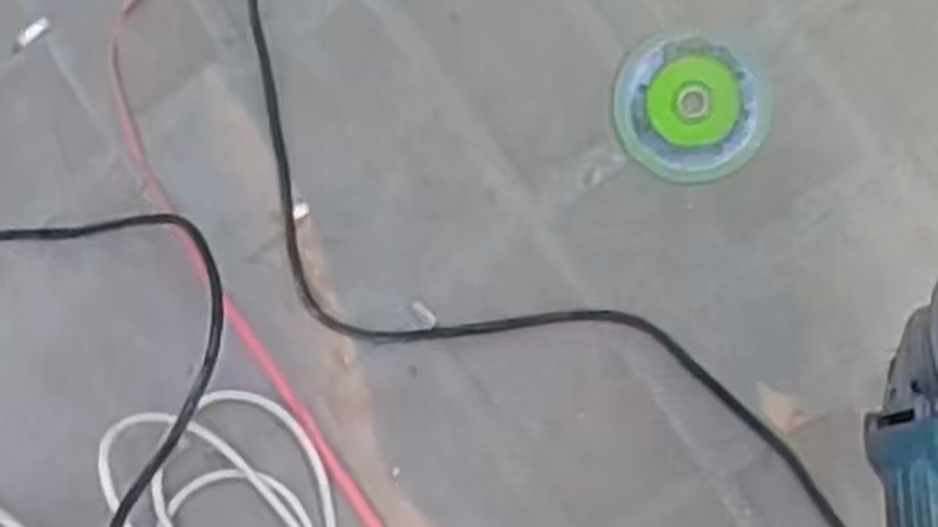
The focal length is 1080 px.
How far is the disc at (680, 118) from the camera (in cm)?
71.4
